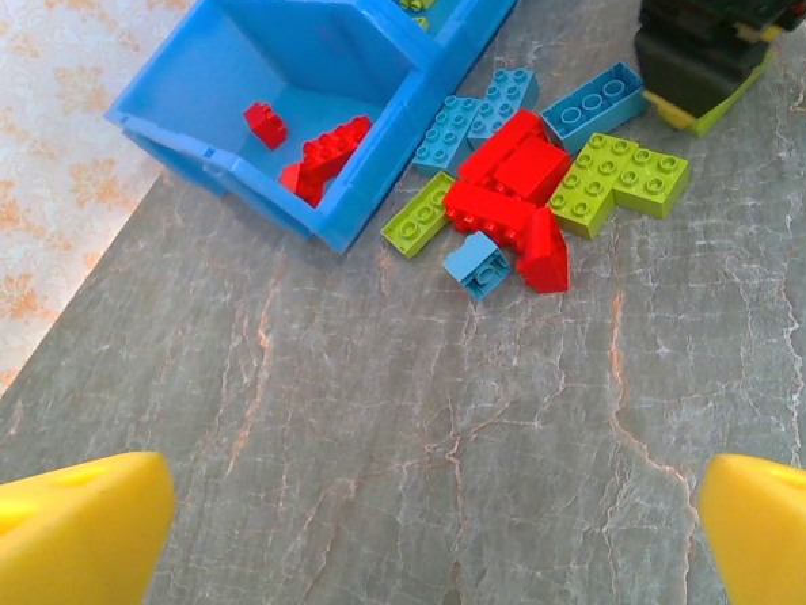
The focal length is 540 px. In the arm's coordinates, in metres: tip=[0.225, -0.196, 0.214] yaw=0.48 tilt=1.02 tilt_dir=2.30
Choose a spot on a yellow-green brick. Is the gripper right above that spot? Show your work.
Yellow-green brick: pixel (414, 225)
Spot straight below the gripper: (602, 545)
Offset right in the picture ≈ -0.097 m
Offset up in the picture ≈ 0.210 m
Picture right, in the arm's axes = (cos(yaw), sin(yaw)) = (cos(0.48), sin(0.48)) = (0.887, 0.462)
Picture up, in the arm's axes = (-sin(yaw), cos(yaw)) = (-0.462, 0.887)
Move = offset right × picture right + offset up × picture up = -0.097 × (0.887, 0.462) + 0.210 × (-0.462, 0.887) = (-0.183, 0.141) m
Target = tip + move = (0.225, -0.196) + (-0.183, 0.141) = (0.042, -0.055) m
Length of the move = √((-0.183)² + 0.141²) = 0.231 m
Lined up (within 0.02 m)? 0.231 ≥ 0.02, so no
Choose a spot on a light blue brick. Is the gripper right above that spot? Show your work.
Light blue brick: pixel (611, 99)
Spot straight below the gripper: (602, 545)
Offset right in the picture ≈ 0.051 m
Offset up in the picture ≈ 0.259 m
Picture right, in the arm's axes = (cos(yaw), sin(yaw)) = (cos(0.48), sin(0.48)) = (0.887, 0.462)
Picture up, in the arm's axes = (-sin(yaw), cos(yaw)) = (-0.462, 0.887)
Move = offset right × picture right + offset up × picture up = 0.051 × (0.887, 0.462) + 0.259 × (-0.462, 0.887) = (-0.074, 0.253) m
Target = tip + move = (0.225, -0.196) + (-0.074, 0.253) = (0.151, 0.057) m
Length of the move = √((-0.074)² + 0.253²) = 0.264 m
Lined up (within 0.02 m)? 0.264 ≥ 0.02, so no
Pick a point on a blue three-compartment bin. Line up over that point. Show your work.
Blue three-compartment bin: pixel (291, 31)
Spot straight below the gripper: (602, 545)
Offset right in the picture ≈ -0.178 m
Offset up in the picture ≈ 0.384 m
Picture right, in the arm's axes = (cos(yaw), sin(yaw)) = (cos(0.48), sin(0.48)) = (0.887, 0.462)
Picture up, in the arm's axes = (-sin(yaw), cos(yaw)) = (-0.462, 0.887)
Move = offset right × picture right + offset up × picture up = -0.178 × (0.887, 0.462) + 0.384 × (-0.462, 0.887) = (-0.335, 0.258) m
Target = tip + move = (0.225, -0.196) + (-0.335, 0.258) = (-0.110, 0.062) m
Length of the move = √((-0.335)² + 0.258²) = 0.423 m
Lined up before the move (within 0.02 m)? 0.423 ≥ 0.02, so no
